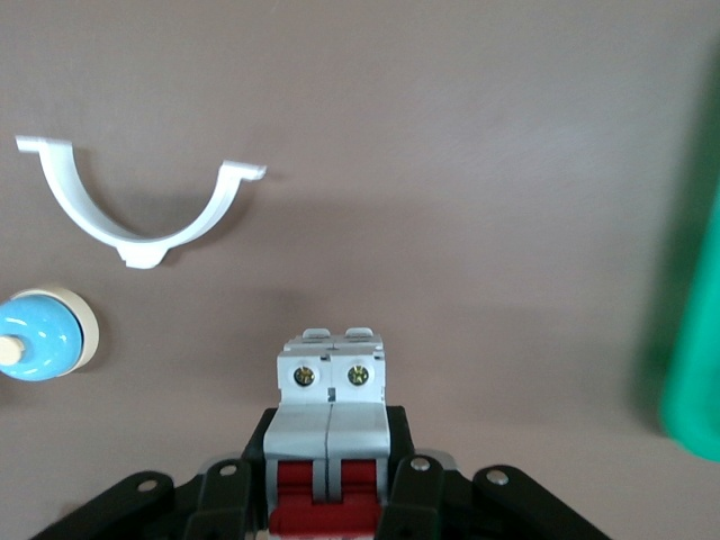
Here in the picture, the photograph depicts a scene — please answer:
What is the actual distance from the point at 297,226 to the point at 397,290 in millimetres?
77

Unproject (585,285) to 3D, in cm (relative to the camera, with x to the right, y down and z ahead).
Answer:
(14.1, 0.8, 27.4)

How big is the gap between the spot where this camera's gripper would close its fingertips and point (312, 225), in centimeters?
15.0

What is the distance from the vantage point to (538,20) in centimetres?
24.7

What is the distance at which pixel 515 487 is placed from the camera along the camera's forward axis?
0.10 meters

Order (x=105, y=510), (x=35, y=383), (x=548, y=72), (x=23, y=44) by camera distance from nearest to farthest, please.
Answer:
(x=105, y=510) < (x=548, y=72) < (x=23, y=44) < (x=35, y=383)

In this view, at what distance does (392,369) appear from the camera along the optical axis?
29.7cm

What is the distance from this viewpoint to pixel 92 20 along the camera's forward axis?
26.7 centimetres

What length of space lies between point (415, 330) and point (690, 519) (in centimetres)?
23.4

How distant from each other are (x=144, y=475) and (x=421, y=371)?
0.688ft

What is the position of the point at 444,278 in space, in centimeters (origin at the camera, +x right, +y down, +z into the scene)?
(5.3, 0.4, 28.2)

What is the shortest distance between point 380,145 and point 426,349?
0.14 meters

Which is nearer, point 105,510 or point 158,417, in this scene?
point 105,510

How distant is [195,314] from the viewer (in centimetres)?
30.1

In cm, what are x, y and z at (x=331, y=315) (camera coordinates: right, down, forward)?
(-2.1, 2.9, 29.3)

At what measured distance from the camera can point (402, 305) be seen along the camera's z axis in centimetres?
28.7

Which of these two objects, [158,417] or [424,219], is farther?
[158,417]

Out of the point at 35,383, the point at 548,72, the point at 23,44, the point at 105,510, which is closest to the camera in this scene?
the point at 105,510

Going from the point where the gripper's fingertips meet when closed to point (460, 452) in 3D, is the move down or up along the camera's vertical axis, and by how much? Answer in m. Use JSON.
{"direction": "down", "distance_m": 0.068}

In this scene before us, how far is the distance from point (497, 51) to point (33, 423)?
41.9 centimetres

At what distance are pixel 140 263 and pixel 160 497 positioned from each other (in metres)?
0.21

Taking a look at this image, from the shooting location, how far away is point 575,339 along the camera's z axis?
0.925 ft

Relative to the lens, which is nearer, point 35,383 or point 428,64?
point 428,64

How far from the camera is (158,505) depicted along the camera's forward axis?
0.10 metres

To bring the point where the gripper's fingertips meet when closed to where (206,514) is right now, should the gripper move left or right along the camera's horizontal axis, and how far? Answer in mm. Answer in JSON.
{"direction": "left", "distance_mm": 22}

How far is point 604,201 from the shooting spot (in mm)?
263

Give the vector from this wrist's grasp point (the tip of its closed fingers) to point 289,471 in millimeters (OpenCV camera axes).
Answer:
(-9, -4, -43)
